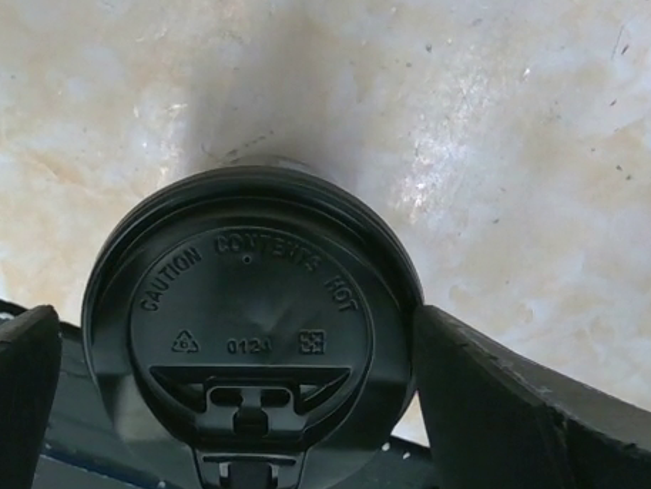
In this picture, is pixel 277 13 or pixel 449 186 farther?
pixel 449 186

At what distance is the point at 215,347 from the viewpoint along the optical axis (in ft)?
0.49

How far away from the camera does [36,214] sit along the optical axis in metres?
0.24

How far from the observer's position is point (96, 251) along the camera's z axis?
0.25 meters

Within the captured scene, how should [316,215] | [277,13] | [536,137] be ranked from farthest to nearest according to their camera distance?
[536,137], [277,13], [316,215]

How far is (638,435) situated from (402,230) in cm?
17.2

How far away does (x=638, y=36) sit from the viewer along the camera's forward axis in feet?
0.75

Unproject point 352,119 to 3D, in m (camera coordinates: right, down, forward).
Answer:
(0.009, -0.047, 0.234)

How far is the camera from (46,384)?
0.13 metres

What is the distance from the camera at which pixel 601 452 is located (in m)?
0.07

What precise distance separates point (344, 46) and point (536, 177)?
8.9 cm

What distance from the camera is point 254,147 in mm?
235

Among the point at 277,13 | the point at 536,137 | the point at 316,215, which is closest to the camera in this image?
the point at 316,215

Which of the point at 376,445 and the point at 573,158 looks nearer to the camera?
the point at 376,445

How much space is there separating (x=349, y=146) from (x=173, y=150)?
0.223ft

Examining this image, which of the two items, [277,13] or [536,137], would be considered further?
[536,137]

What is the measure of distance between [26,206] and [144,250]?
0.415ft

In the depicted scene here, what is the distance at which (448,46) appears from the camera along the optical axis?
227mm

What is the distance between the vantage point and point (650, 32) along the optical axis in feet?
0.75

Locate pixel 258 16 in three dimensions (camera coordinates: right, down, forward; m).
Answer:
(-0.024, -0.082, 0.219)

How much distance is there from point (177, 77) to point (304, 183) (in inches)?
4.16

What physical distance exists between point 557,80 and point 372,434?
149 mm

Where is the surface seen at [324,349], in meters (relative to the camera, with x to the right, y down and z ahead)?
(-0.001, 0.025, 0.151)
